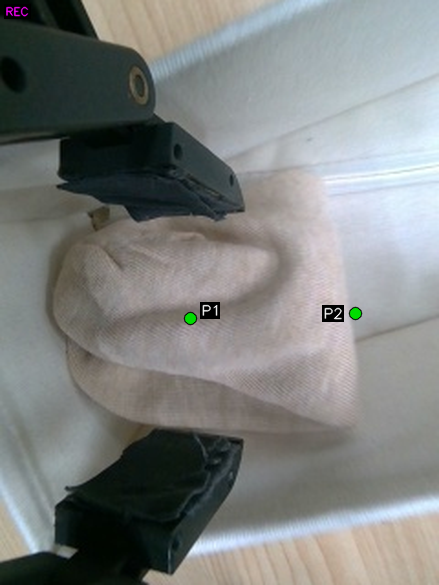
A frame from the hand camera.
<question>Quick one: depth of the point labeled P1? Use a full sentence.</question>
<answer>Along the camera's viewing axis, the point labeled P1 is 12 centimeters out.</answer>
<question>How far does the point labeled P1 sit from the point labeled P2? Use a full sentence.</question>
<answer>A straight line from the point labeled P2 to the point labeled P1 would be 8 centimeters long.</answer>
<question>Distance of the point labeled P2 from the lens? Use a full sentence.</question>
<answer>Looking through the camera, the point labeled P2 is about 17 centimeters away.</answer>
